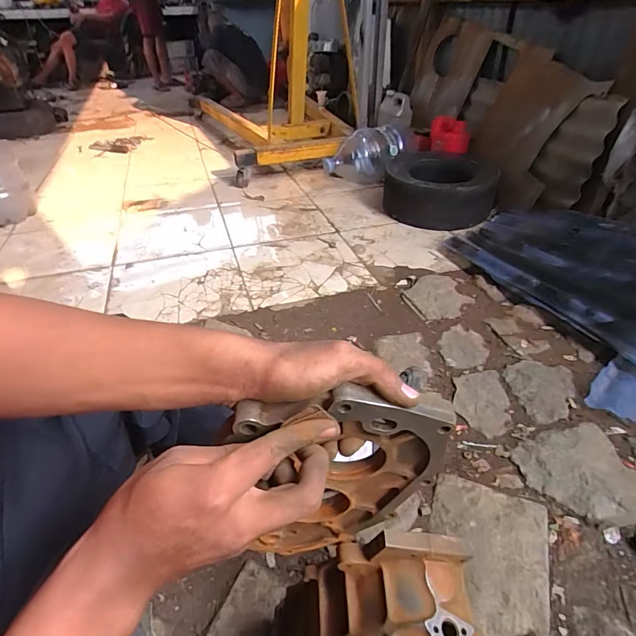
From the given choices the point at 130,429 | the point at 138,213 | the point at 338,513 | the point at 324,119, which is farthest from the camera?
the point at 324,119

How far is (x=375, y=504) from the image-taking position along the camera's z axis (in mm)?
385

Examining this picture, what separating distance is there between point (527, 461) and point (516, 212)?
1030 mm

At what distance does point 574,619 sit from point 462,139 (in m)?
1.659

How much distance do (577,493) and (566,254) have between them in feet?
2.569

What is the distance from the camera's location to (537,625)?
55.5cm

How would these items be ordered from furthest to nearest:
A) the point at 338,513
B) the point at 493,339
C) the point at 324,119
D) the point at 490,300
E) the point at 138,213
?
the point at 324,119 > the point at 138,213 > the point at 490,300 > the point at 493,339 > the point at 338,513

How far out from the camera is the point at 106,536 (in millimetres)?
236

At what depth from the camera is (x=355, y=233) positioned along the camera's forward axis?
1.563 meters

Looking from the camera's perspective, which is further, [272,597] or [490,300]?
[490,300]

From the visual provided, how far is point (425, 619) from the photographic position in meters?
0.361

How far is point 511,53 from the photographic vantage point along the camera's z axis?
152.4cm

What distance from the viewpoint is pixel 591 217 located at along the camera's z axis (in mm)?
1241

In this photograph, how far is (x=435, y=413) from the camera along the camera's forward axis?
0.954 ft

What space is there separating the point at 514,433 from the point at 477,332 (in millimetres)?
311

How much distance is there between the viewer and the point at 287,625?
1.572 ft

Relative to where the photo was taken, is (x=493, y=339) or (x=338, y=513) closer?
(x=338, y=513)

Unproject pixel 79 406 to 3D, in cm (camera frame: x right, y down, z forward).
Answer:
(-16.7, 6.2, 28.4)

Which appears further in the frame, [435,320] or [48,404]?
[435,320]

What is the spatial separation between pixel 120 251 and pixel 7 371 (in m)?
1.361

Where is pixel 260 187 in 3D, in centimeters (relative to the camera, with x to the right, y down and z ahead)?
(-28.1, -64.0, 198.9)

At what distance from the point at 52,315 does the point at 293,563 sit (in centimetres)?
55.1

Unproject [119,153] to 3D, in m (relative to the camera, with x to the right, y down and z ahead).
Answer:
(-1.230, -1.023, 2.516)
